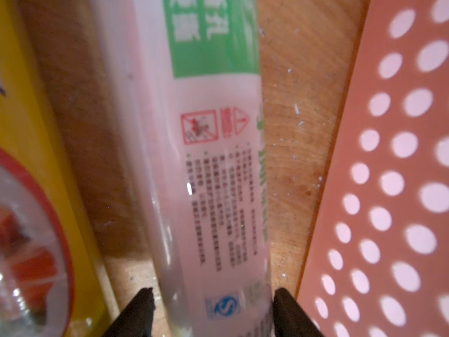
The arm brings its fingertips to the white-green roll seen at (215, 161) by translating the gripper 0.00 m to the right, 0.07 m up and 0.01 m back.
